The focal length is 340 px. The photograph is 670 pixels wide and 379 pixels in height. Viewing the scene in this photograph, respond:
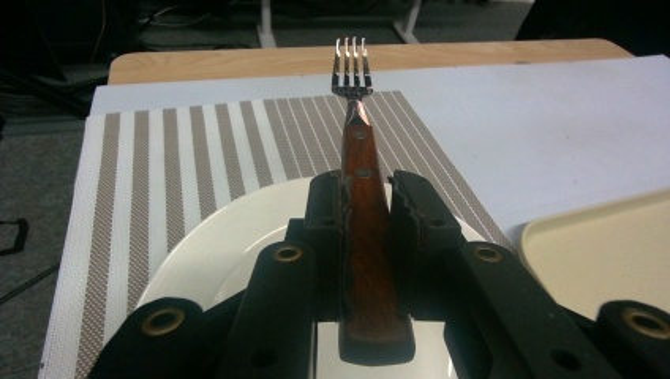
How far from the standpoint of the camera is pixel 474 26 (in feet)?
6.432

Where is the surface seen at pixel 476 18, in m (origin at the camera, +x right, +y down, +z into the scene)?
(0.845, -1.029, 2.040)

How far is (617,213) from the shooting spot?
294mm

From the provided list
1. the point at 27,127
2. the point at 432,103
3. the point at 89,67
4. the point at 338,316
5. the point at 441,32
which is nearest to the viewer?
the point at 338,316

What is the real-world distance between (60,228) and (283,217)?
946 mm

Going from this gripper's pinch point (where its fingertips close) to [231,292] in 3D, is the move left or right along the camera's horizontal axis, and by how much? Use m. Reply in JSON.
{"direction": "left", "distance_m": 0.066}

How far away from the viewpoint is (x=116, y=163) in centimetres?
26.1

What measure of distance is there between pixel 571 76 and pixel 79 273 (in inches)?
22.45

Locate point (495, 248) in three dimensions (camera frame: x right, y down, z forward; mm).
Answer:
(35, 13, 74)

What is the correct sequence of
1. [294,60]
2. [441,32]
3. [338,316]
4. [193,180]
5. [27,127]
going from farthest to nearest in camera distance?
[441,32]
[27,127]
[294,60]
[193,180]
[338,316]

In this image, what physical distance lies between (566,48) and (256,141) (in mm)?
544

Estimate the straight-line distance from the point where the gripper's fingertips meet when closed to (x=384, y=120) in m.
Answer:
0.242

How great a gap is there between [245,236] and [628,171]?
37.6 centimetres

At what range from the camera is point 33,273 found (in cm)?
79.7

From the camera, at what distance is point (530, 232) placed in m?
0.260

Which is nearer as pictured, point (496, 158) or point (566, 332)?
point (566, 332)

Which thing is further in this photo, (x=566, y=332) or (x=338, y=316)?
(x=338, y=316)

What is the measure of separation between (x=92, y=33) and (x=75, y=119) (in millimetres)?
276

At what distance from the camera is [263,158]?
0.934ft

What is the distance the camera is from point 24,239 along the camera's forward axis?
845 millimetres

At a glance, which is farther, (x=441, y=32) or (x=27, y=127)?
(x=441, y=32)

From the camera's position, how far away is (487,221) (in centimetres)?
27.4

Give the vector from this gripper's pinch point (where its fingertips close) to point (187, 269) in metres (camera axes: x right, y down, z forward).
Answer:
(-0.088, 0.035, 0.069)

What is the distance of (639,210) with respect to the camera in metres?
0.301

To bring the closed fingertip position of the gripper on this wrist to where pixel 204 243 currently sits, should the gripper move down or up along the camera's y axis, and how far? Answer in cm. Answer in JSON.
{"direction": "down", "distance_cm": 2.3}

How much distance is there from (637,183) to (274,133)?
0.352 meters

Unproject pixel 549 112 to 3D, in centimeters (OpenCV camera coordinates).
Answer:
(24.5, -8.8, 39.0)
